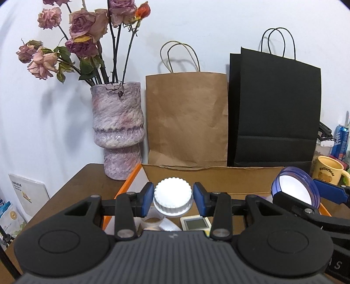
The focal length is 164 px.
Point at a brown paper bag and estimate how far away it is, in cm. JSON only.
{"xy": [187, 118], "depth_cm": 38.3}
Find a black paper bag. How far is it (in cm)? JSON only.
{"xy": [273, 113], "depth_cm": 31.9}
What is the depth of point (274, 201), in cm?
13.0
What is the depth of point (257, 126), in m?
0.330
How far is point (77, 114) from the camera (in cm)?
46.9
